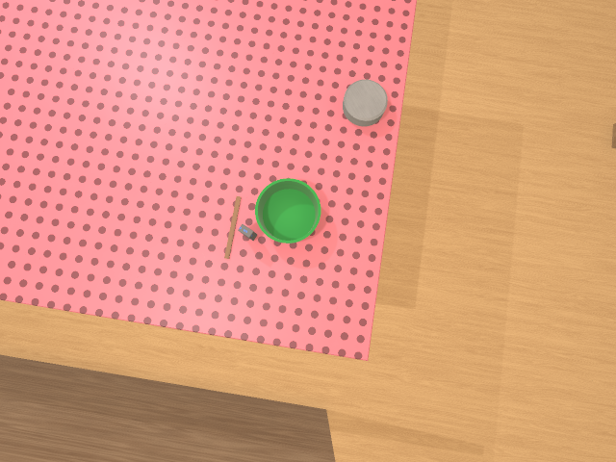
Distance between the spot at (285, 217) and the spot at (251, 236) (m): 0.082
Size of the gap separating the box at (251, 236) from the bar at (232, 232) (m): 0.016
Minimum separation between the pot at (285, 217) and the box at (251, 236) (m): 0.012
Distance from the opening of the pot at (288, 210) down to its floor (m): 0.043
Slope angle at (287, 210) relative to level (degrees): 0
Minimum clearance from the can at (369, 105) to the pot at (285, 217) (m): 0.165
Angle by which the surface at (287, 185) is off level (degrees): 81
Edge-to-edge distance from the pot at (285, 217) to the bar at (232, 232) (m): 0.042
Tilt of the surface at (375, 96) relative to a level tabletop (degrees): 0
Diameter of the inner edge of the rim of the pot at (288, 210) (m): 0.110
